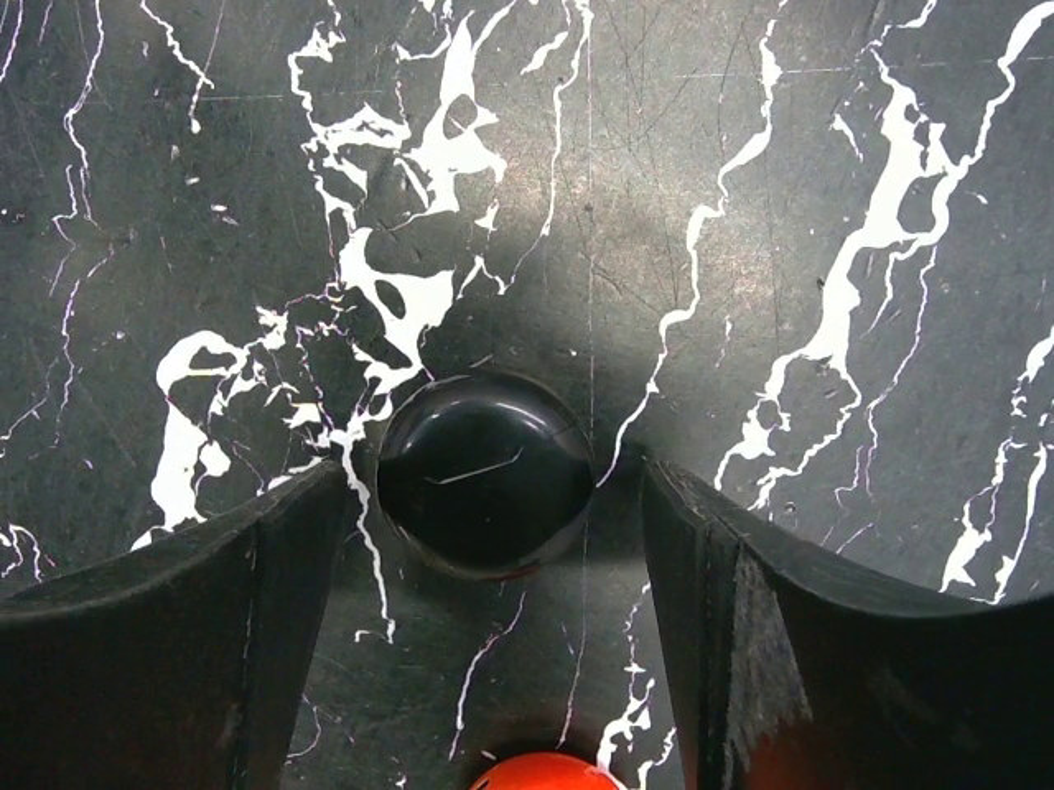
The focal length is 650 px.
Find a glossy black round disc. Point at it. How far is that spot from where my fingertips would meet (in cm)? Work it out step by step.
Where the fingertips would meet: pixel (492, 474), depth: about 14.9 cm
Glossy black round disc: pixel (485, 469), depth: about 14.1 cm
Forward = object depth - fingertip depth = 14.1 - 14.9 = -0.8 cm
Right of the fingertips: about -0.1 cm
Down from the fingertips: about -0.2 cm
Straight-line distance = sqrt(forward^2 + right^2 + down^2) = sqrt((-0.8)^2 + (-0.1)^2 + (-0.2)^2) = 0.8 cm
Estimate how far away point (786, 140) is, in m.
0.144
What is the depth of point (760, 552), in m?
0.089
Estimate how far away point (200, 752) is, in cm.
7.9
